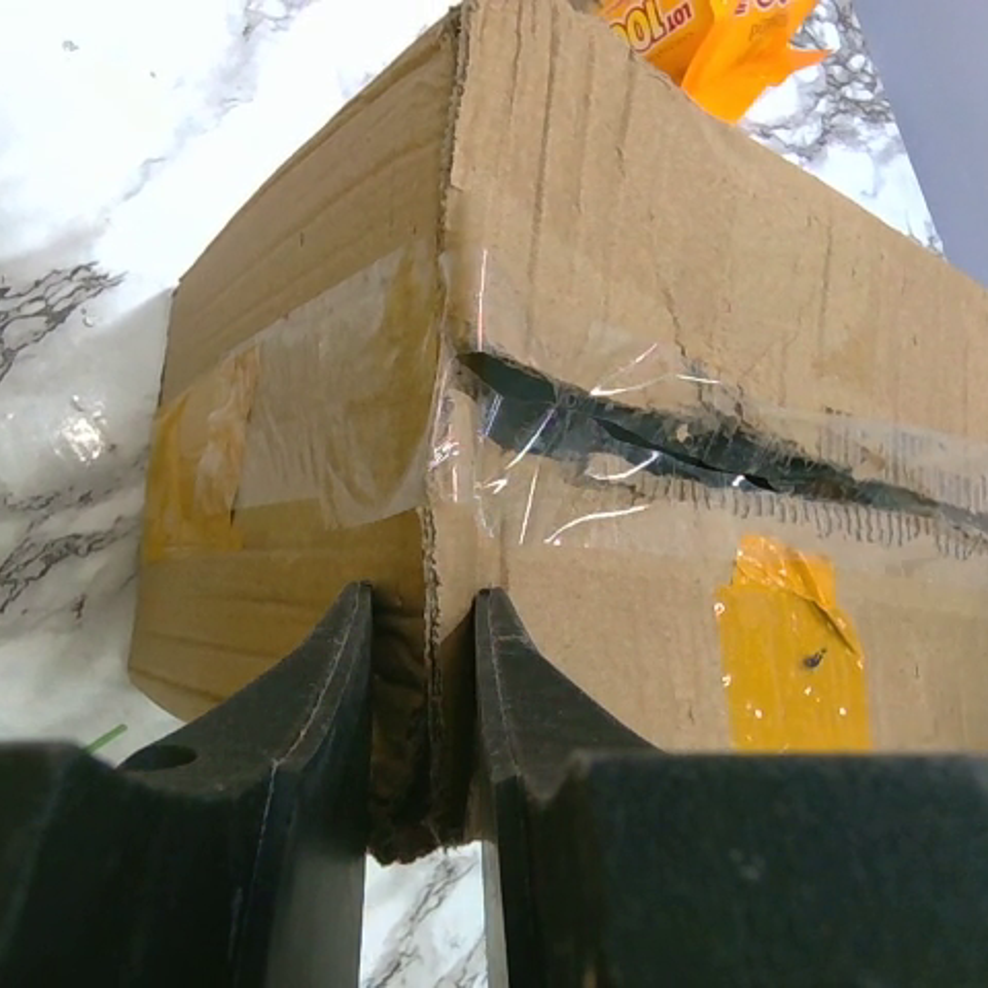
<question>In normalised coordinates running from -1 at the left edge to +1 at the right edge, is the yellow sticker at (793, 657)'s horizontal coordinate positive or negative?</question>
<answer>positive</answer>
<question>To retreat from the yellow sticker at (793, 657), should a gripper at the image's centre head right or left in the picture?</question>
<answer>left</answer>
